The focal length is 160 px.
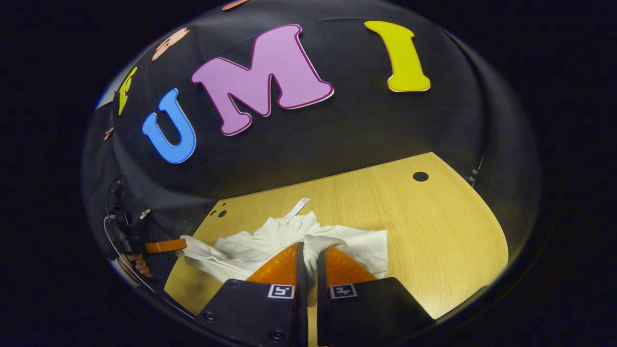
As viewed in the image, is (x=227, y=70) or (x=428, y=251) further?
(x=227, y=70)

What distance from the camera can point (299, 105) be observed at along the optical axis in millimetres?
377

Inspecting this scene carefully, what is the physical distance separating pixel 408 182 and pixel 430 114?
30.2cm

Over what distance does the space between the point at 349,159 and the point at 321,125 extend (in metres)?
0.187

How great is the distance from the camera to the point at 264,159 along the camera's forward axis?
52.7cm

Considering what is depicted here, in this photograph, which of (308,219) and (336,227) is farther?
(308,219)

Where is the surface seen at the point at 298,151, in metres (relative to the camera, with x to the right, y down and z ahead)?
(-0.035, -0.098, 0.506)

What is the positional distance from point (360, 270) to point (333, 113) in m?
0.424

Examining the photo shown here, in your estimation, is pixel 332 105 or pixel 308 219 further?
pixel 308 219

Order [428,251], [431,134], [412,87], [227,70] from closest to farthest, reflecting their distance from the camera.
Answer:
[428,251] < [227,70] < [412,87] < [431,134]

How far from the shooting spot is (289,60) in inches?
11.06

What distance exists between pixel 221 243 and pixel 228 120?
0.462 m

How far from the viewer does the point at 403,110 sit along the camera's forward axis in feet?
1.265

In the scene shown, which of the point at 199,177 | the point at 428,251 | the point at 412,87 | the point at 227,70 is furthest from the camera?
the point at 199,177

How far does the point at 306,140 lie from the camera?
0.474 meters

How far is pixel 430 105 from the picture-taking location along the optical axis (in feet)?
1.171

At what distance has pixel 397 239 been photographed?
0.291 m

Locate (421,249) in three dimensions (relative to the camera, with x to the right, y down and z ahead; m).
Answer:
(0.245, 0.178, 0.237)

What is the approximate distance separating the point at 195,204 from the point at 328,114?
2.716ft

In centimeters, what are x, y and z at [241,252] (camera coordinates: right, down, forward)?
(-20.4, 25.7, 38.3)

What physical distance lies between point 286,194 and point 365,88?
52.6 cm

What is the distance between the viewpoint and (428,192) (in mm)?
367

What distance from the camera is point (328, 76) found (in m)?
0.318
